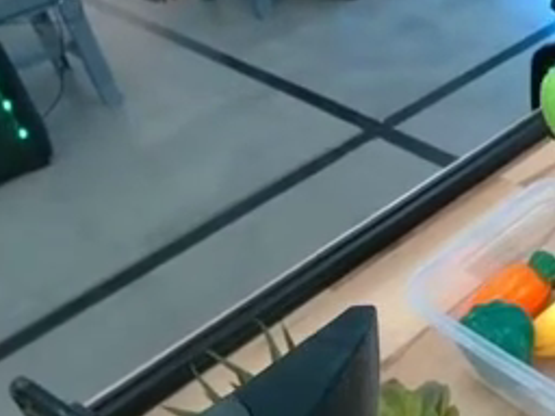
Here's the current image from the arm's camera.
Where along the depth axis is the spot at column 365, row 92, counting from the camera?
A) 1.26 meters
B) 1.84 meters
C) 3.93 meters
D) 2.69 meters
D
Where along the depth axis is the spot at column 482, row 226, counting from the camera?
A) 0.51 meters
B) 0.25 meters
A
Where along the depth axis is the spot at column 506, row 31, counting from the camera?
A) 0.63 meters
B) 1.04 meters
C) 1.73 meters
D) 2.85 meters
D
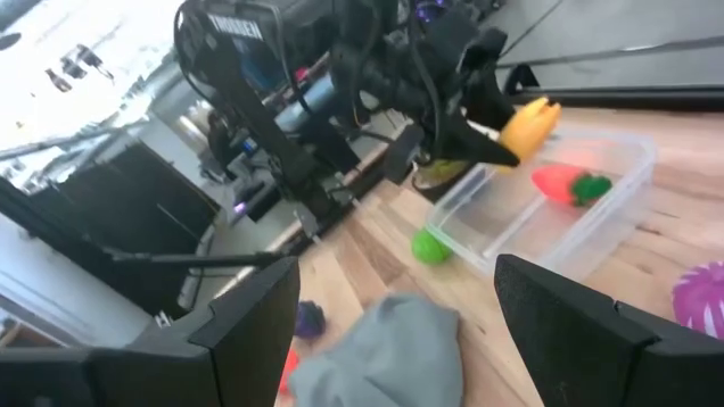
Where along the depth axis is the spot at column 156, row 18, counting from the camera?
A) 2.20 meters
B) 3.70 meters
B
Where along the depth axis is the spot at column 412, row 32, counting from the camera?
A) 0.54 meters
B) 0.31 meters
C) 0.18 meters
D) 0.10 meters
B
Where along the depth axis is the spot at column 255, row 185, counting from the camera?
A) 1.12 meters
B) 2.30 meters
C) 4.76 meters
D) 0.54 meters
A
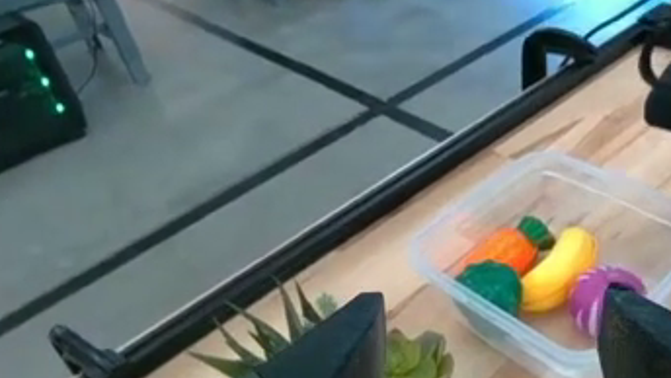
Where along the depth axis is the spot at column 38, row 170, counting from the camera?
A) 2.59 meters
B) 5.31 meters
A
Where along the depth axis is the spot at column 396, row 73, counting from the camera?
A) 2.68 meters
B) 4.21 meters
A
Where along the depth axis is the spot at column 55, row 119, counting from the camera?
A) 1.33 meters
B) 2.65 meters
B
